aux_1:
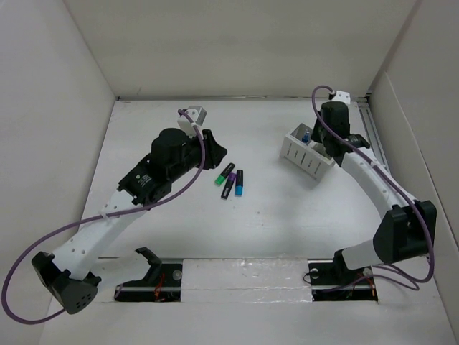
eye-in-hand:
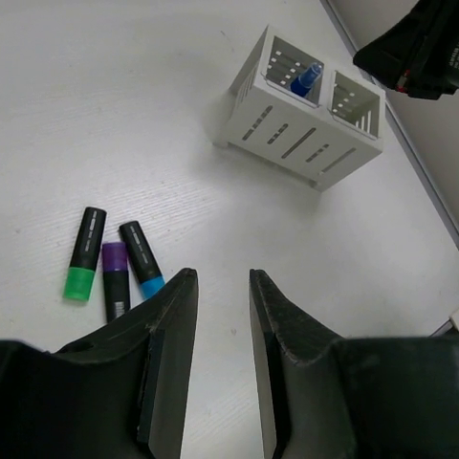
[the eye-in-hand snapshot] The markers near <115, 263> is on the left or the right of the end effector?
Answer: left
